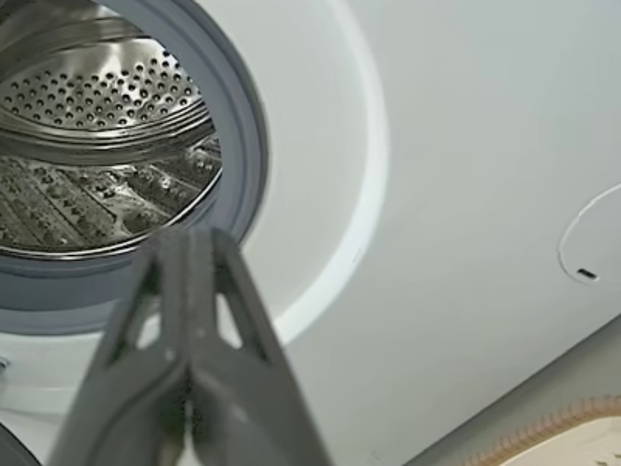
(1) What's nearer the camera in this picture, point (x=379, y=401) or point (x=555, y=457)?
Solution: point (x=555, y=457)
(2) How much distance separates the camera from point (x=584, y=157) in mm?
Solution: roughly 525 mm
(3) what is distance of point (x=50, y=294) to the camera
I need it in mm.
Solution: roughly 618 mm
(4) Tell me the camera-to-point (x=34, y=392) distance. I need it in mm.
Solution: roughly 652 mm
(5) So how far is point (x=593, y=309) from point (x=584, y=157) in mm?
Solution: roughly 159 mm
